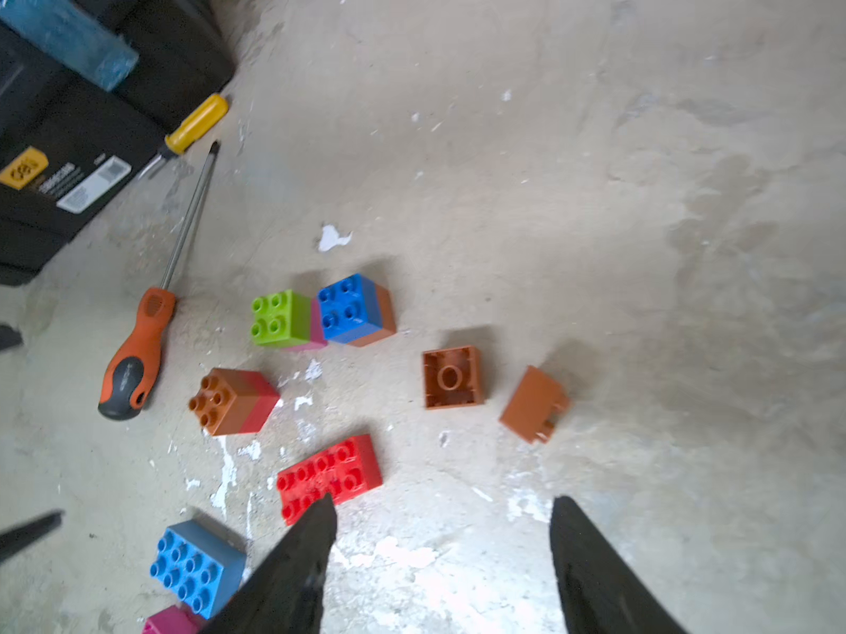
Prompt: Say the orange-handled screwdriver near (132, 371) is blown leftward. Does it drift toward the edge or the middle of the image?
Response: the edge

Prompt: If the picture were mirrored top-to-bottom, would the blue cube near (199, 569) then sit nearer the bottom edge than the orange-handled screwdriver near (132, 371)?
Response: no

Prompt: If the camera panned right, would the orange-handled screwdriver near (132, 371)'s distance from the centre of the view grow?
Response: yes

